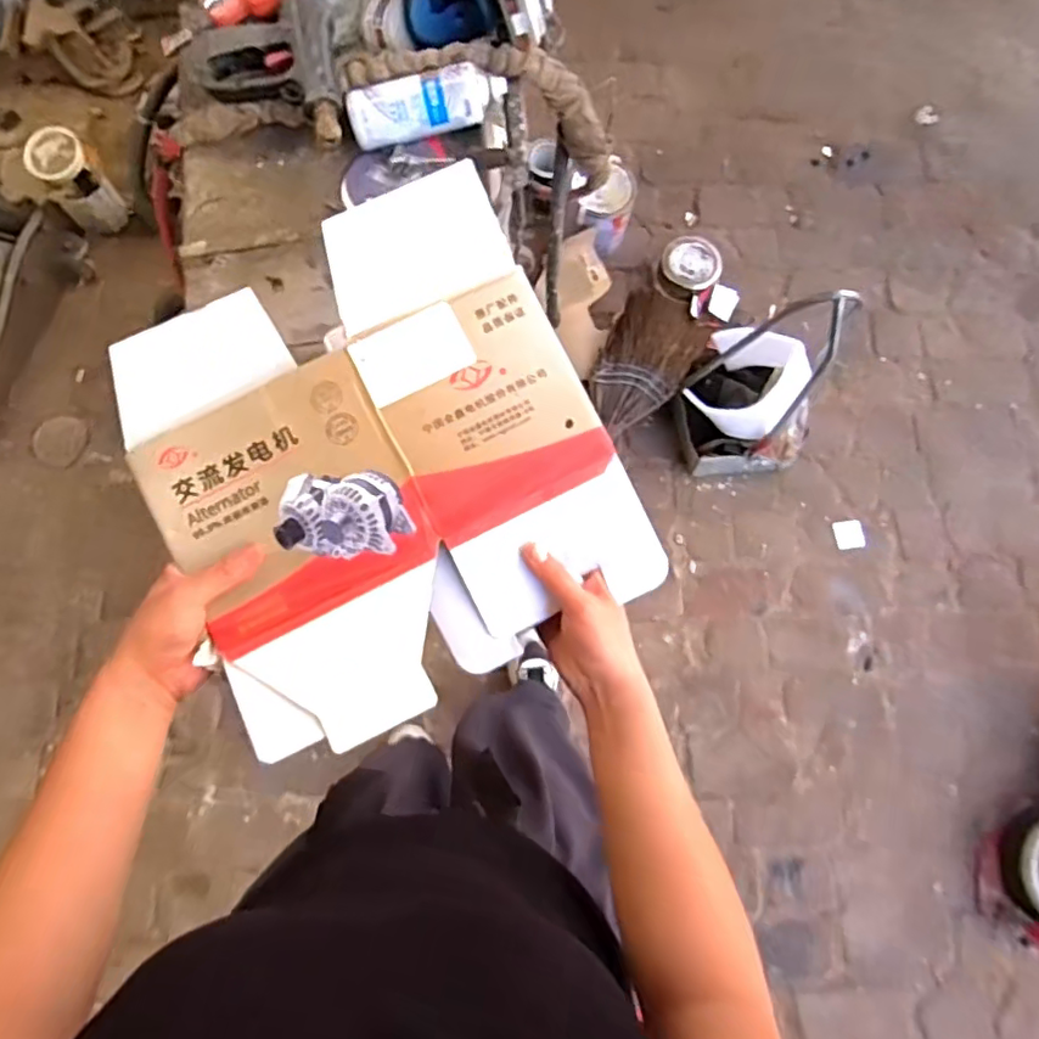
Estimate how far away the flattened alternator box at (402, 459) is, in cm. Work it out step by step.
Edge pixels: (224, 295), (430, 710)
True size ≈ 32.9 cm
Size in pixels = √((430 − 224)² + (710 − 295)²) = 463 px
Focal length ≈ 690 px
Distance from the camera = focal length × true size ÷ size in pixels = 690 × 32.9 ÷ 463 = 49.0 cm
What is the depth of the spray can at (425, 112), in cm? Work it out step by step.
Edge pixels: (349, 124), (506, 85)
True size ≈ 19.1 cm
Size in pixels = √((506 − 349)² + (124 − 85)²) = 162 px
Distance from the camera = focal length × true size ÷ size in pixels = 690 × 19.1 ÷ 162 = 81.4 cm
